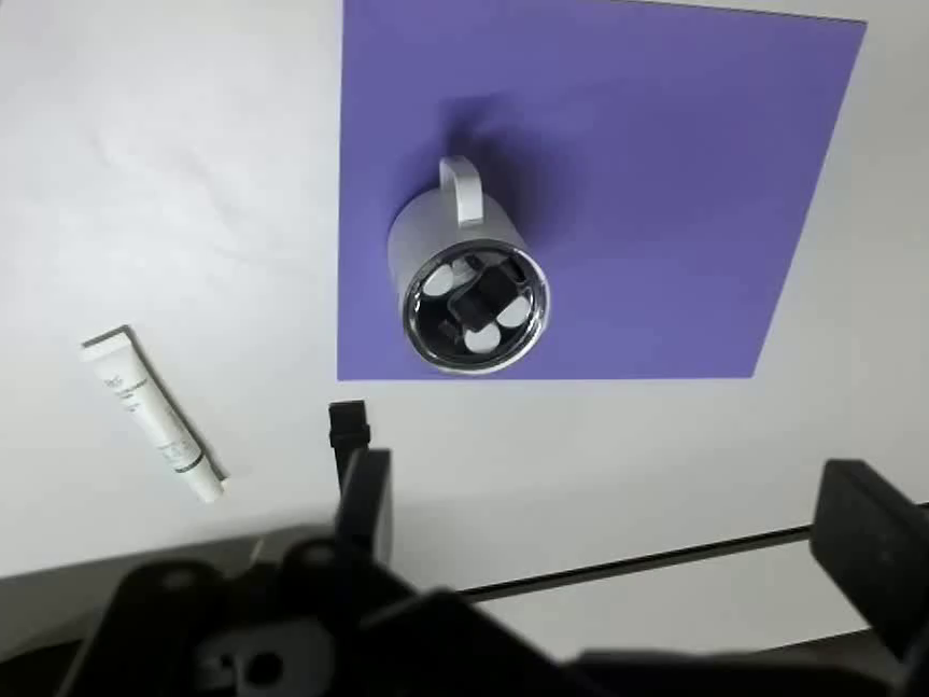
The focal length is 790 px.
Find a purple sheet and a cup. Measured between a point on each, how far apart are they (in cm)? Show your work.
Purple sheet: at (639, 114), depth: about 50.3 cm
Cup: at (472, 287), depth: about 44.2 cm
Difference across the image: about 16.0 cm
Depth difference = 50.3 - 44.2 = 6.1 cm
Straight-line distance = sqrt(difference across the image^2 + depth difference^2) = sqrt(16.0^2 + 6.1^2) = 17.1 cm
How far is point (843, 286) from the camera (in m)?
0.603
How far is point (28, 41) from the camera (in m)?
0.424
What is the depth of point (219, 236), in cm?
49.7
